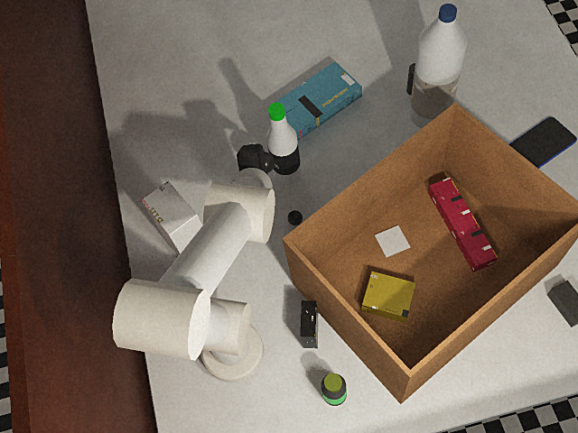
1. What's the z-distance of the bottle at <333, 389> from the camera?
Approximately 110.4 cm.
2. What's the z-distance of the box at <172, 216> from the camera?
Approximately 119.2 cm.
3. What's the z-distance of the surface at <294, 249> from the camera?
Approximately 108.9 cm.
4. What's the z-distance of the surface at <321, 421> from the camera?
Approximately 117.9 cm.
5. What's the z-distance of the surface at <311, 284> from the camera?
Approximately 114.7 cm.
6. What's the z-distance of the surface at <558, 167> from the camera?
Approximately 135.8 cm.
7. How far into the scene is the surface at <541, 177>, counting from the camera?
Approximately 110.9 cm.
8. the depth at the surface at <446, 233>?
Approximately 131.3 cm.
